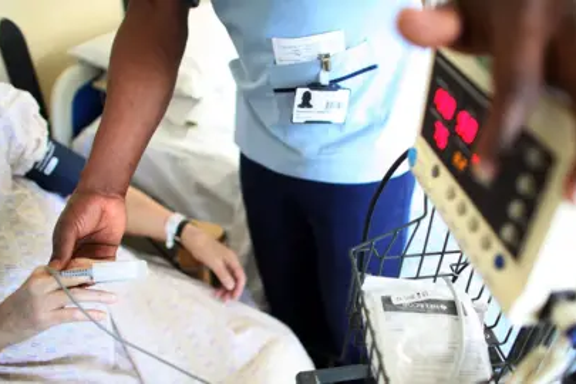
The vector from the blood pressure cuff near <57, 169> to the navy blue trouser near <316, 246> has a length of 0.5 meters.
In this image, the depth of the blood pressure cuff is roughly 1.7 meters.
Looking through the camera, the spot at <529, 40> is about 0.8 meters away.
From the viewpoint of this photo, the navy blue trouser is 1.6 meters away.
From where the picture was taken, the spot at <302, 46> is about 1.3 meters away.
The spot at <70, 222> lies at roughly 1.3 meters from the camera.
In this image, the depth of the spot at <428, 33> is roughly 0.8 meters.
